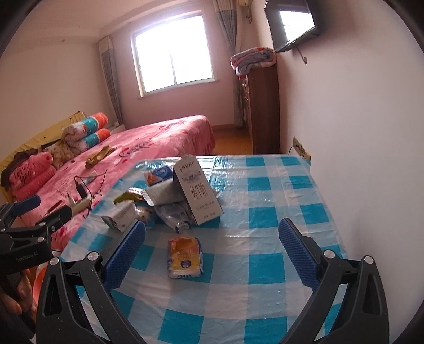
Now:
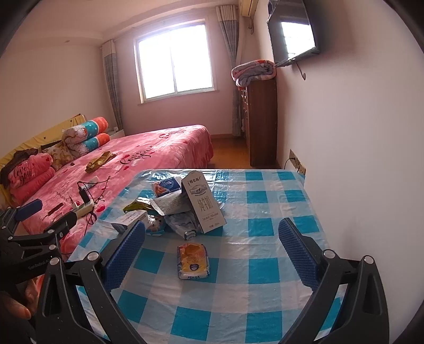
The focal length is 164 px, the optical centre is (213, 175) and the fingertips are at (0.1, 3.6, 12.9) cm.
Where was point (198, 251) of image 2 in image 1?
[191, 245]
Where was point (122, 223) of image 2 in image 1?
[109, 216]
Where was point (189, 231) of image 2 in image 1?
[181, 223]
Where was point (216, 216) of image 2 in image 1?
[212, 205]
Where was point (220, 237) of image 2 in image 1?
[217, 229]
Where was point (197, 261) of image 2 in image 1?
[188, 257]
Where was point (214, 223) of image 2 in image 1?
[209, 213]
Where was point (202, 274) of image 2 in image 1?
[194, 272]
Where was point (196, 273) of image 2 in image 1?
[188, 271]
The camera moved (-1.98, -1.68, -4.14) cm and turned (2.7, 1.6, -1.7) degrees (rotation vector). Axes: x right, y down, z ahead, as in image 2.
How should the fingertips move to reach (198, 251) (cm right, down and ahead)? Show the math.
In image 1: (191, 245)
Lens distortion: too large to triangulate
Estimated depth ≈ 28.9 cm
Right of the camera ≈ -2.8 cm
Down from the camera ≈ 14.6 cm
Offset = (right, down, depth) - fingertips = (-2.8, 14.6, 28.9) - (0.1, 3.6, 12.9) = (-2.9, 11.0, 16.0) cm
Is that point where the fingertips would close? no
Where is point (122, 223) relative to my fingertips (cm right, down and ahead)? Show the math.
In image 1: (109, 216)
Lens distortion: too large to triangulate
Estimated depth ≈ 28.7 cm
Right of the camera ≈ -18.6 cm
Down from the camera ≈ 10.0 cm
Offset = (right, down, depth) - fingertips = (-18.6, 10.0, 28.7) - (0.1, 3.6, 12.9) = (-18.7, 6.4, 15.8) cm
Is that point where the fingertips would close? no
